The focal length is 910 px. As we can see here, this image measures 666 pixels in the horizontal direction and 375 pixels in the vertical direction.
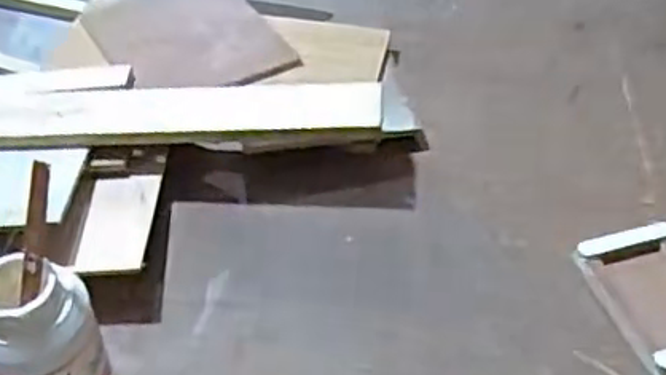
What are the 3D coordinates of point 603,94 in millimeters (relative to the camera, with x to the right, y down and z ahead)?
(302, -103, 1054)

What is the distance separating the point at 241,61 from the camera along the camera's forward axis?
3.425ft

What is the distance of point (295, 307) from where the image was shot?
84.7 cm

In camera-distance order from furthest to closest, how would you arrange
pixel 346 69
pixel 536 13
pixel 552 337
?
pixel 536 13, pixel 346 69, pixel 552 337

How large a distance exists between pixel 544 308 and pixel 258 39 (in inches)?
17.98

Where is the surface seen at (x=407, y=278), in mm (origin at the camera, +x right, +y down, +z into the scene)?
(70, 86, 868)

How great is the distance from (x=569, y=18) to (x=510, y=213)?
35.7 centimetres

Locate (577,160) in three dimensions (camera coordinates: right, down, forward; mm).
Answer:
(256, -28, 984)

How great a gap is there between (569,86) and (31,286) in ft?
2.162

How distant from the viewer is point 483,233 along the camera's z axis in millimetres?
907

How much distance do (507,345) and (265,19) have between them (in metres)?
0.493

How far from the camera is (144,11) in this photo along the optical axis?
3.594 ft

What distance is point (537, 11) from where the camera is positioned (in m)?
1.180

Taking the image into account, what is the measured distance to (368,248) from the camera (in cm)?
89.3

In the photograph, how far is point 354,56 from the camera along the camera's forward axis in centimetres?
104.2

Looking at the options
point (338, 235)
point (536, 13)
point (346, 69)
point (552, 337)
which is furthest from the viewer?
point (536, 13)

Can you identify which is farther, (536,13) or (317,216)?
(536,13)

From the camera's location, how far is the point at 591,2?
118.7 cm

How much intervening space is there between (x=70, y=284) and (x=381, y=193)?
1.187 ft

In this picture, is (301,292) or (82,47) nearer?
(301,292)

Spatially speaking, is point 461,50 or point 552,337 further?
point 461,50

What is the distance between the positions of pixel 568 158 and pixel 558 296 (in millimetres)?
191

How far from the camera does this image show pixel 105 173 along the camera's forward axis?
926 mm
